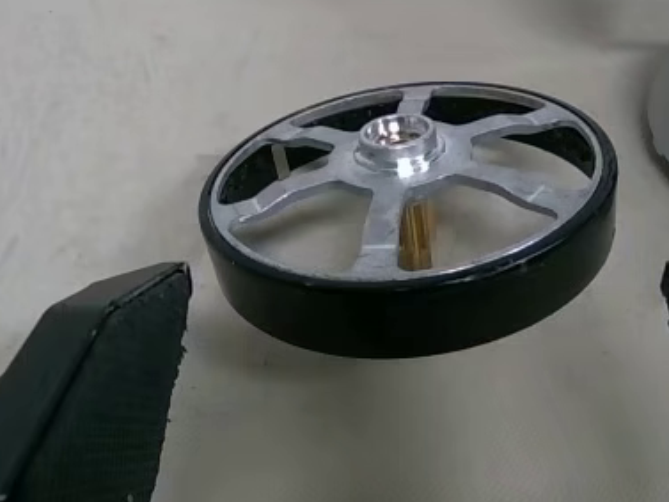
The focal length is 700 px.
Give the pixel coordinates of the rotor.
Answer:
(405,213)

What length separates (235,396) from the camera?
131 mm

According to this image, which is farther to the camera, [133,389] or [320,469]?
[320,469]

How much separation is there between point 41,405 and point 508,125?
0.357 ft

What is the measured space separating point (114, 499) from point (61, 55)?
0.166 m

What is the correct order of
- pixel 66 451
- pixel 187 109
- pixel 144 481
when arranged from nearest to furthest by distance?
1. pixel 66 451
2. pixel 144 481
3. pixel 187 109

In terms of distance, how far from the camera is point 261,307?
0.115 meters

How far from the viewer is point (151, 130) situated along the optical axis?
18.5 centimetres

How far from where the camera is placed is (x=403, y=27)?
216 mm

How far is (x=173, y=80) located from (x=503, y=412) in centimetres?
13.1

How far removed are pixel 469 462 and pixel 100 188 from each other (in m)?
0.108

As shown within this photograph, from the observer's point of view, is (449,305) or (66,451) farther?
(449,305)

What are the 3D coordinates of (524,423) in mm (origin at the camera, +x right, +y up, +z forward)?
(35, -31, 126)

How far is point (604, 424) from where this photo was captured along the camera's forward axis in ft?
0.409

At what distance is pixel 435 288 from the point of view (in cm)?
10.4

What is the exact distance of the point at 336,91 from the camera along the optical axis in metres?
0.195

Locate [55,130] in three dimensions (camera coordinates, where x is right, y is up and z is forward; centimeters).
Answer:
(-7.3, 3.2, 18.5)

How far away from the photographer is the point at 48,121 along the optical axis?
188mm
